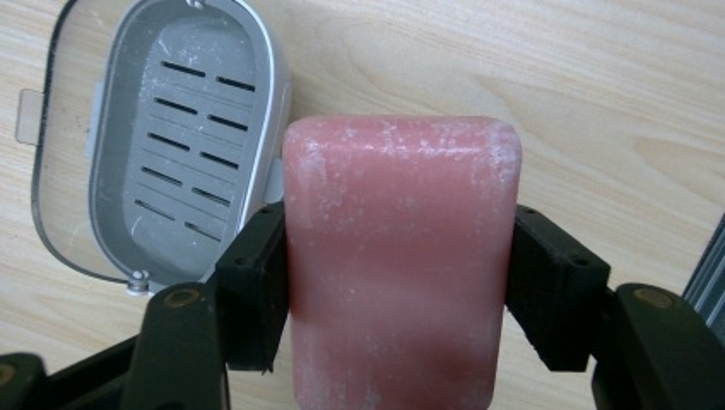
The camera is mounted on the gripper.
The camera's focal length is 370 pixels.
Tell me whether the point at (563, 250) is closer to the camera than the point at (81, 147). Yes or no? Yes
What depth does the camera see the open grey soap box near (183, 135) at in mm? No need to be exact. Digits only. 167
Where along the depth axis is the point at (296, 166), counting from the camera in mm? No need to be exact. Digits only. 73
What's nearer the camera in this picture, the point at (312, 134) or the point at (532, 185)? point at (312, 134)
